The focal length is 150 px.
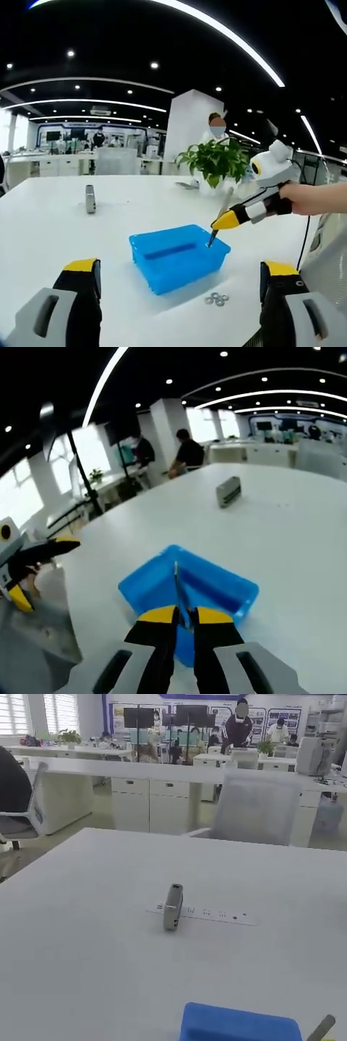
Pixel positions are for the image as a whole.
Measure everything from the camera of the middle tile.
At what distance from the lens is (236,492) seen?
466 mm

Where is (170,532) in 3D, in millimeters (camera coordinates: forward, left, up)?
(410, 9, -32)

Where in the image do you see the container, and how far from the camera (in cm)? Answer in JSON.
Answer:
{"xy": [140, 586], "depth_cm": 23.5}

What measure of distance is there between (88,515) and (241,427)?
644.3 centimetres

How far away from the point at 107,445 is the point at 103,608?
4.355 m

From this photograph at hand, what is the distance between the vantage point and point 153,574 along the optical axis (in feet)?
0.814

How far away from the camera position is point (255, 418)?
452.4cm

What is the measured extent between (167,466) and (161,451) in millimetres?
568

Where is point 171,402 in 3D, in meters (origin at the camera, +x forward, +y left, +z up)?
(3.165, 0.111, 3.102)

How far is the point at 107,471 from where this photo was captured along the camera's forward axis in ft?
12.387

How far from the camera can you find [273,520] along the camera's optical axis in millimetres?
330

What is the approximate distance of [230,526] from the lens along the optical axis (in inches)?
14.16

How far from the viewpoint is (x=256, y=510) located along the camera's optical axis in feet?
1.280

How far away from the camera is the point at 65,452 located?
9.624ft

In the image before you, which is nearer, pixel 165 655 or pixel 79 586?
pixel 165 655

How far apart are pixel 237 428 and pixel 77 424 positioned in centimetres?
584.9

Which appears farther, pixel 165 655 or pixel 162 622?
pixel 162 622

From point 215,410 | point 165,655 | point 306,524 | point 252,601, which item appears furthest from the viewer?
point 215,410
